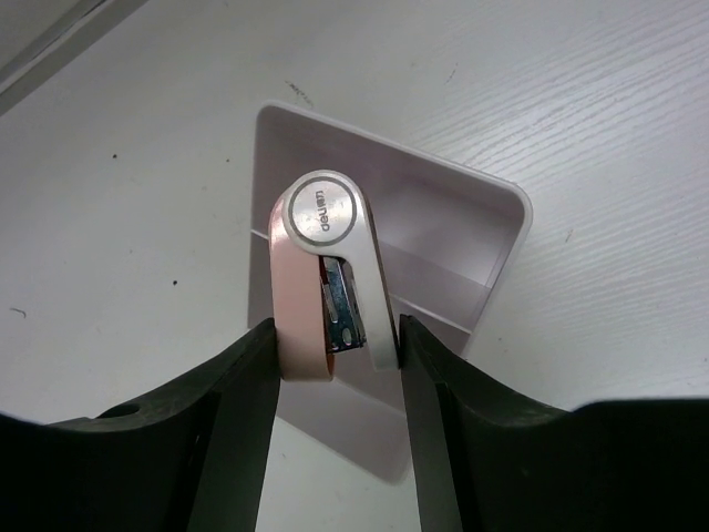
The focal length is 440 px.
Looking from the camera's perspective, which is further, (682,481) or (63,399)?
(63,399)

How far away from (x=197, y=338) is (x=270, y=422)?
22.4 cm

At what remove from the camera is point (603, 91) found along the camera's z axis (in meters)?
0.23

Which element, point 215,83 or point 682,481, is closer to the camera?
point 682,481

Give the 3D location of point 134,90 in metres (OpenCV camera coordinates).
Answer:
(-0.169, -0.136, 0.330)

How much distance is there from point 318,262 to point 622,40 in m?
0.21

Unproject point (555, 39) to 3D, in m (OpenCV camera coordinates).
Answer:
(0.108, -0.124, 0.234)

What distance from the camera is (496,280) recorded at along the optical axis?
9.98 inches

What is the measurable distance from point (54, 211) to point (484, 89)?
35.5cm

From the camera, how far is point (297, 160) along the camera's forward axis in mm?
162

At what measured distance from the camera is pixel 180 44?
0.31 m

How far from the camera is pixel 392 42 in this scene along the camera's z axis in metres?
0.26

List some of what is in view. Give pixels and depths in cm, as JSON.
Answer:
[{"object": "pink-and-white mini stapler", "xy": [321, 222], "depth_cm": 13.3}]

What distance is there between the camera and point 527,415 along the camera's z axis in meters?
0.07

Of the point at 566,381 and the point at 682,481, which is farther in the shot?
the point at 566,381

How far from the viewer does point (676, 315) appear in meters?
0.23

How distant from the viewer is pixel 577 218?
0.24 m

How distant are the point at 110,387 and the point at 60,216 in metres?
0.15
